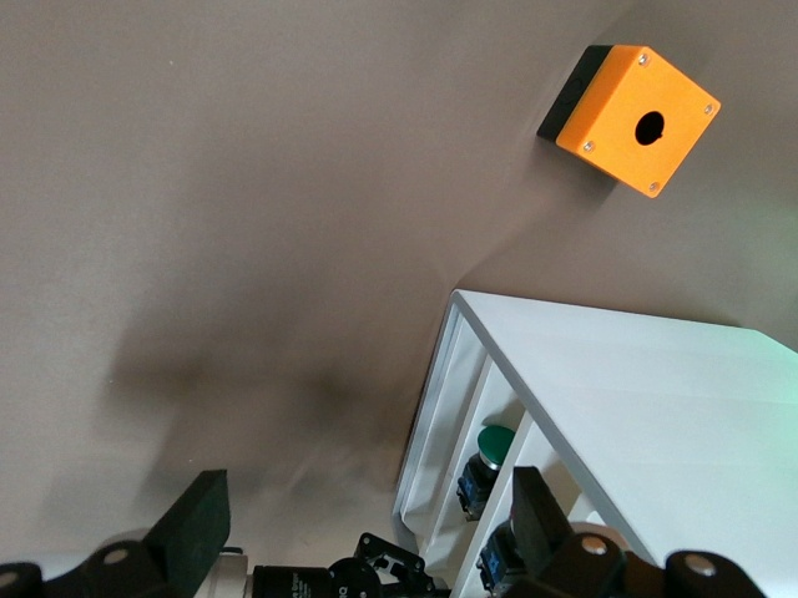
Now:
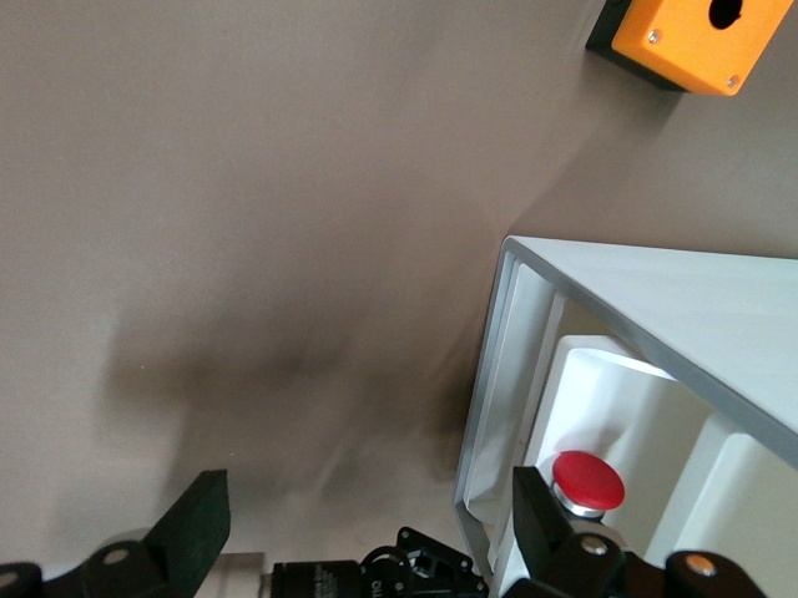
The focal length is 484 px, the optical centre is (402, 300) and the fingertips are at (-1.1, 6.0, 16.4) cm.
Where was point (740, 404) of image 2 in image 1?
[597, 491]
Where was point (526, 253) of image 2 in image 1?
[468, 310]
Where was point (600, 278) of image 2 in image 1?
[522, 346]
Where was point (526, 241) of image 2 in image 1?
[470, 297]
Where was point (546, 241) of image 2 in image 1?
[488, 296]
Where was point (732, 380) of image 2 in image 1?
[597, 468]
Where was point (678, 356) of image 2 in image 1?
[564, 440]
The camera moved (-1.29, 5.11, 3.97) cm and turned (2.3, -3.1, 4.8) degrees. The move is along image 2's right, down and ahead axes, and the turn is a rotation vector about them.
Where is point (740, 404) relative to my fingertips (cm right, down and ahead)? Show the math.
Match in image 1: (597, 491)
Lens distortion: small
Without the rotation = (597, 491) rotated by (-2.3, 3.1, -4.8) degrees = (649, 500)
Shift in y = 500 - 404 = 96 px
Pixels from centre = 500 - 300 = 200 px
Depth = (focal length * move down - pixels from centre * move ahead) / shift = (484 * 5.11 - 200 * 3.97) / 96 = (2473.24 - 794) / 96 = 1679.24 / 96 = 17.5 cm
Right of the camera ≈ 12.4 cm
Down from the camera ≈ 3.8 cm
Offset = (right, down, depth) - fingertips = (12.4, 3.8, 17.5) - (-1.1, 6.0, 16.4) = (13.5, -2.2, 1.1) cm
Would the fingertips close on that exact spot? no
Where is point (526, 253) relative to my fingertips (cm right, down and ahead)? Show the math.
Match in image 1: (468, 310)
Lens distortion: small
Without the rotation = (468, 310) rotated by (-2.3, 3.1, -4.8) degrees = (496, 323)
Shift in y = 323 - 253 = 70 px
Pixels from centre = 323 - 300 = 23 px
Depth = (focal length * move down - pixels from centre * move ahead) / shift = (484 * 5.11 - 23 * 3.97) / 70 = (2473.24 - 91.31) / 70 = 2381.93 / 70 = 34.0 cm
Right of the camera = (x - centre x) * depth / focal length = (526 - 402) * 34.0 / 484 = 8.7 cm
Down from the camera = (y - centre y) * depth / focal length = (253 - 300) * 34.0 / 484 = -3.3 cm
Offset = (right, down, depth) - fingertips = (8.7, -3.3, 34.0) - (-1.1, 6.0, 16.4) = (9.8, -9.3, 17.6) cm
Would the fingertips close on that exact spot? no
